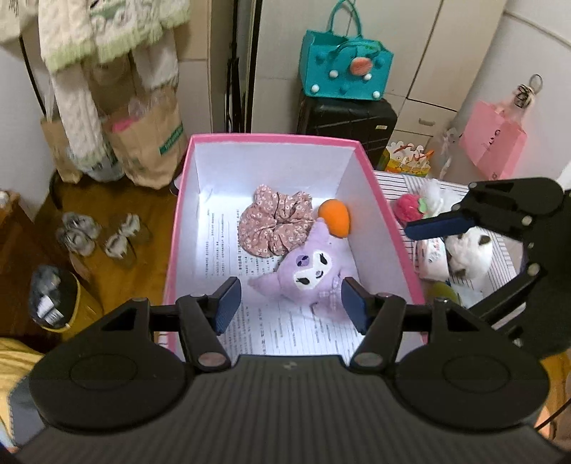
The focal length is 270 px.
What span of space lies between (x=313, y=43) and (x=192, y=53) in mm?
525

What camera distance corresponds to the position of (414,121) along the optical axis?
114.8 centimetres

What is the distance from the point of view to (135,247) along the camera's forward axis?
997 millimetres

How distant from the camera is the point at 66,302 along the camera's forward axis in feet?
1.825

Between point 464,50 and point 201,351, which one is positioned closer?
point 201,351

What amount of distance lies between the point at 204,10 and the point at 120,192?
0.923m

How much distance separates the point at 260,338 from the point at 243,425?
0.246 meters

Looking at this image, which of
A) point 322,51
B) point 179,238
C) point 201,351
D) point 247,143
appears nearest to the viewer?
point 201,351

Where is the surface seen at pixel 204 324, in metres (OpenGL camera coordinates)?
(-0.029, -0.036, -0.083)

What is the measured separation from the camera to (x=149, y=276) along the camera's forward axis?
3.093ft

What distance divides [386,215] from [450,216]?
0.294ft

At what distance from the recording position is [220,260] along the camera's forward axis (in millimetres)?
311

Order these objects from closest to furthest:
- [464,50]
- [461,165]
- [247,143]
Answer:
[247,143] < [464,50] < [461,165]

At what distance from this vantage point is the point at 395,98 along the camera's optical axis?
40.88 inches

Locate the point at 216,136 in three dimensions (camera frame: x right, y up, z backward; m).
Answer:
(-0.082, 0.095, -0.285)

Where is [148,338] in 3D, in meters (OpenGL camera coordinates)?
(-0.042, -0.035, -0.066)

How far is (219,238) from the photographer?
0.329 m

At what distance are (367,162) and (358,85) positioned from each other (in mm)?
667

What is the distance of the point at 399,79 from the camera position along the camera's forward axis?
3.135 ft

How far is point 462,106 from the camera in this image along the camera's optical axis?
105.5 centimetres

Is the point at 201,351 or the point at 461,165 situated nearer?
the point at 201,351

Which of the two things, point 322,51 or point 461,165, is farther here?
point 461,165

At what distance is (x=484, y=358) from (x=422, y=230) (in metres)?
0.157
